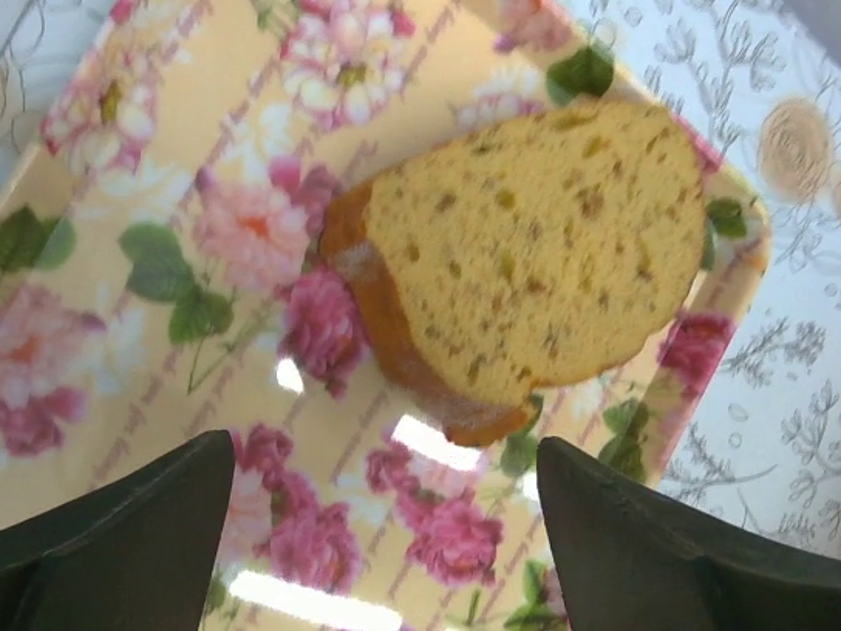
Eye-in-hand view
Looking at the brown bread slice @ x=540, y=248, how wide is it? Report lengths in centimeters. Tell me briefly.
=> The width of the brown bread slice @ x=540, y=248 is 8 cm.
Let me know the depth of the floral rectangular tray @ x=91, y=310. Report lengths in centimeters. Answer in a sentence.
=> Measured from the camera, the floral rectangular tray @ x=91, y=310 is 16 cm away.
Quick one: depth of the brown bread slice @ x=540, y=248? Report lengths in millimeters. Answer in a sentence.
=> The brown bread slice @ x=540, y=248 has a depth from the camera of 172 mm.
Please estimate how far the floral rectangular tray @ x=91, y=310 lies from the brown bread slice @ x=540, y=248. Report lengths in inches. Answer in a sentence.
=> The brown bread slice @ x=540, y=248 lies at a distance from the floral rectangular tray @ x=91, y=310 of about 5 in.
